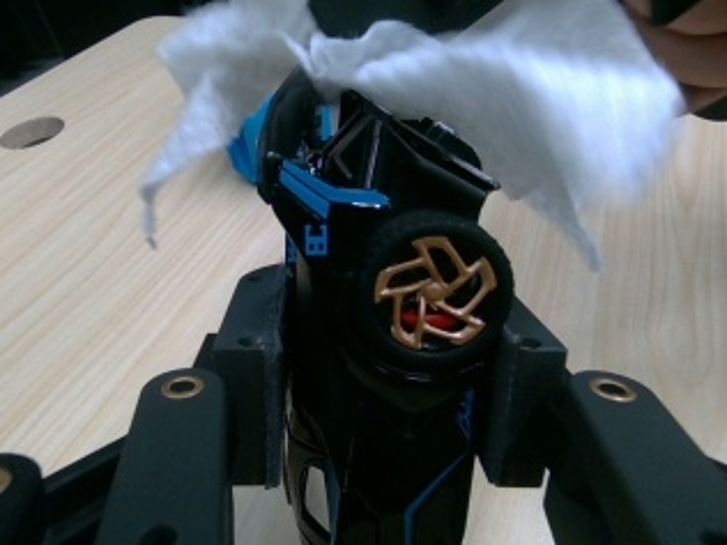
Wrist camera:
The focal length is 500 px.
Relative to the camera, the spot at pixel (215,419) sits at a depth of 0.062 metres.
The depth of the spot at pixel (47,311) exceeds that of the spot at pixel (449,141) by 0.157 metres.
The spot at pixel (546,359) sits 0.076 metres from the camera.
